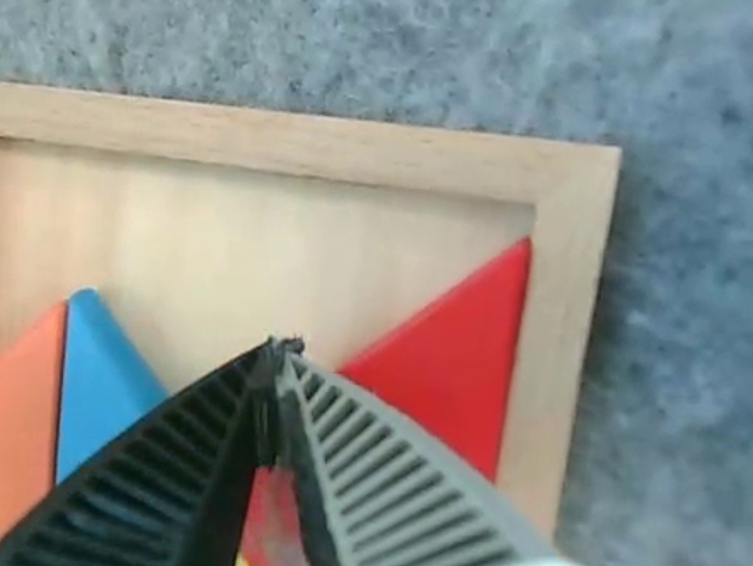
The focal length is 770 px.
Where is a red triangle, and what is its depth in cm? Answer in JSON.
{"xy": [443, 367], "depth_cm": 11.6}
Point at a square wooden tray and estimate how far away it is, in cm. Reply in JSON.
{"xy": [227, 227], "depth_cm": 13.3}
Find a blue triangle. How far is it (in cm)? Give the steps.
Position in the image: (111, 386)
Edge pixels: (62, 385), (165, 393)
Apparent size = √((165 − 62)² + (393 − 385)²) = 103 px
Real size ≈ 1.8 cm
Depth = focal length × real size / apparent size = 770 × 1.8 / 103 = 13.5 cm
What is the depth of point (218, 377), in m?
0.114
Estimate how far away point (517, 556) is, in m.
0.075
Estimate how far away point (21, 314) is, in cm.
15.1
